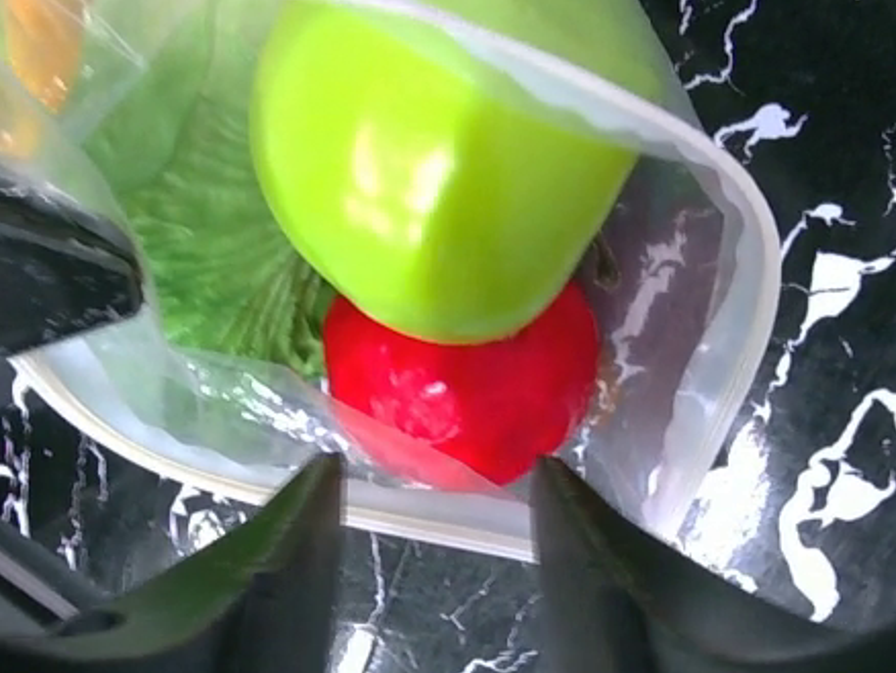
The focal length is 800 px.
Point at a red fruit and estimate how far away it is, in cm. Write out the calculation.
Position in the image: (494, 406)
Edges: (333, 397), (595, 381)
Apparent span = √((595 − 333)² + (397 − 381)²) = 262 px
Physical span ≈ 7.1 cm
Distance = focal length × physical span / apparent span = 800 × 7.1 / 262 = 21.7 cm
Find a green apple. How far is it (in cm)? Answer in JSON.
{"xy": [449, 201], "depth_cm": 14.6}
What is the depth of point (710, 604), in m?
0.080
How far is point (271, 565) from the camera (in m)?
0.091
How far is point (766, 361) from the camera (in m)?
0.235
